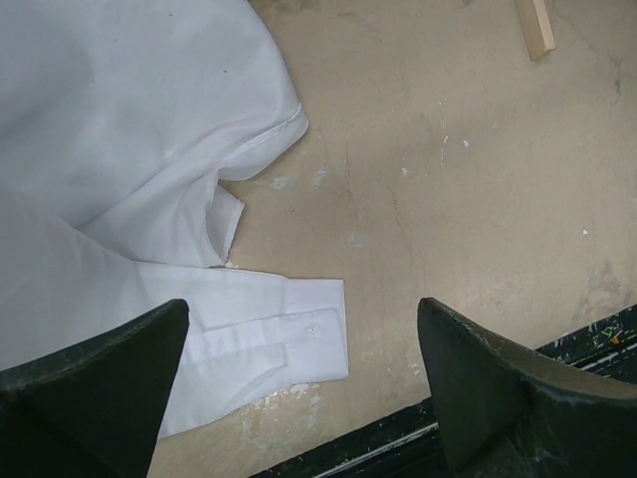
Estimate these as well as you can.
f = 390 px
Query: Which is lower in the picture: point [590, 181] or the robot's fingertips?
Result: the robot's fingertips
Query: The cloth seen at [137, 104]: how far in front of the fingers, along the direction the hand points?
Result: roughly 22.0 centimeters
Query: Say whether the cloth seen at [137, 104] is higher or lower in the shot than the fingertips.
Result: higher
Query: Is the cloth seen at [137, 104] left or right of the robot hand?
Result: left
